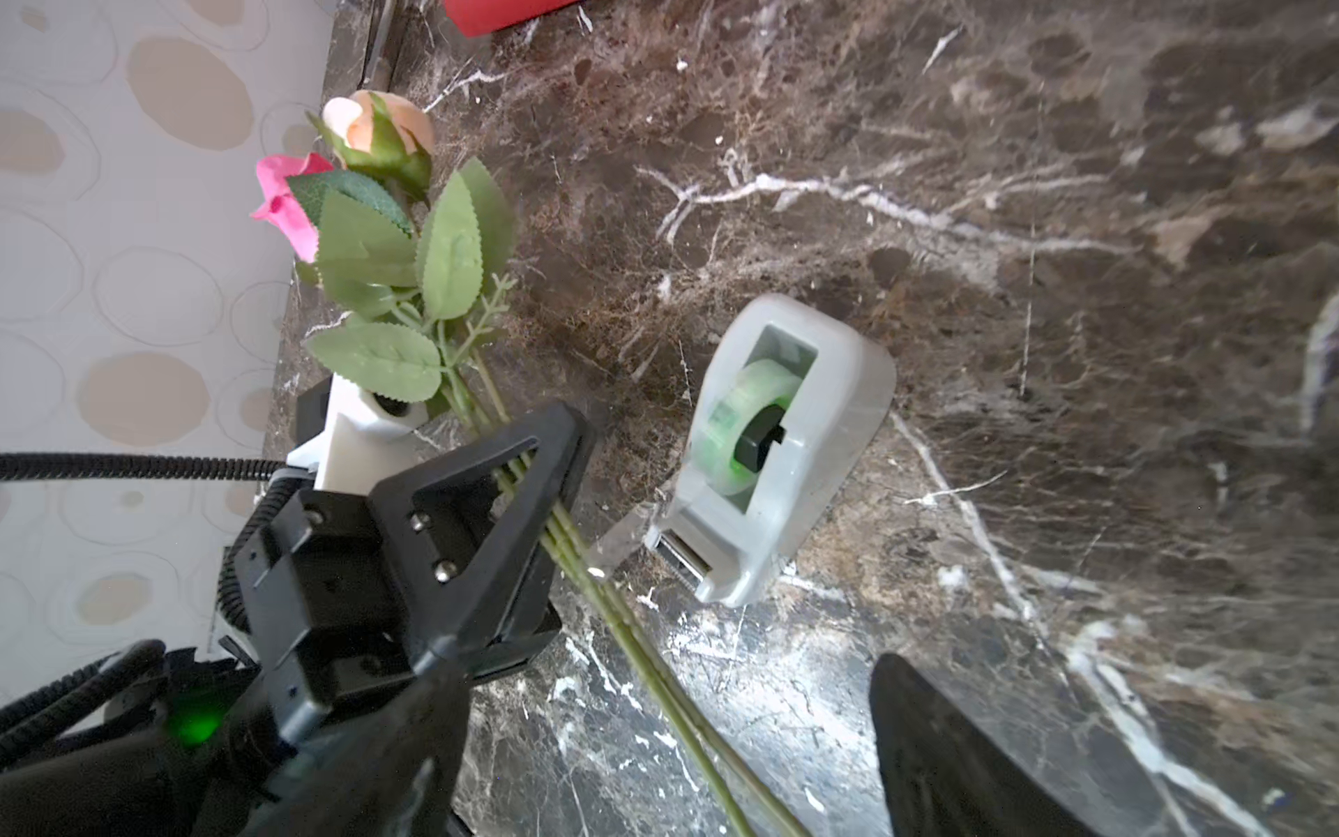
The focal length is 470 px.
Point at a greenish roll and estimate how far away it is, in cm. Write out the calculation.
Position in the image: (764, 385)
Endpoints: (708, 481), (788, 370)
Size in the image = √((788 − 708)² + (481 − 370)²) = 137 px
Physical size ≈ 5.0 cm
Depth = focal length × physical size ÷ size in the image = 470 × 5.0 ÷ 137 = 17.2 cm
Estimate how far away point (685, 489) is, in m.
0.192
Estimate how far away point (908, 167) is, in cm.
19.5
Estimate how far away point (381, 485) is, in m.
0.172
